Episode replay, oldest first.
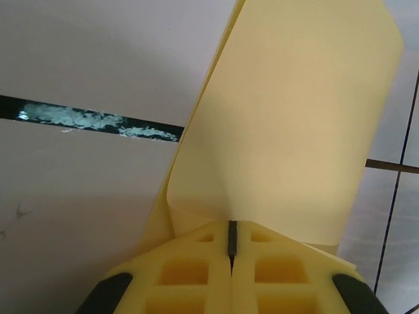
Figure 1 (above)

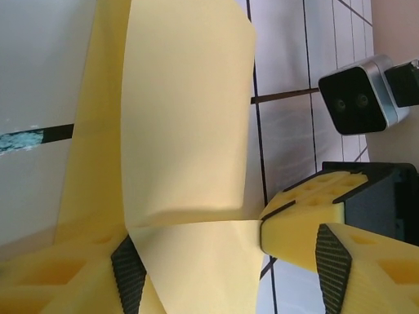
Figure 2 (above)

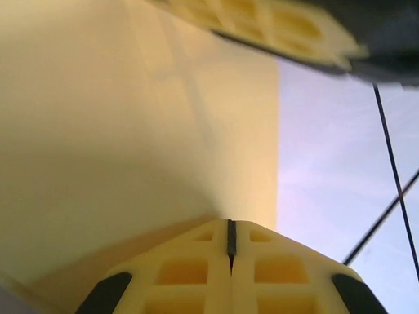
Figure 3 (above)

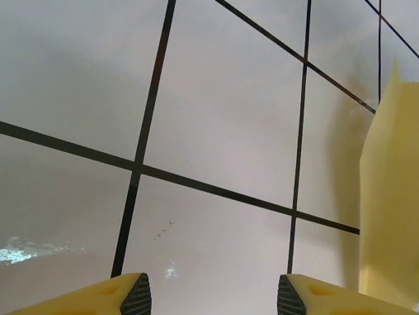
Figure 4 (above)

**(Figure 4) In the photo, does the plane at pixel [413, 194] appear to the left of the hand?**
no

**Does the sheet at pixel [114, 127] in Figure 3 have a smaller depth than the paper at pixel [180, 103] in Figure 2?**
yes

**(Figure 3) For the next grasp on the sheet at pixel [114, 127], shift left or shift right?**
left

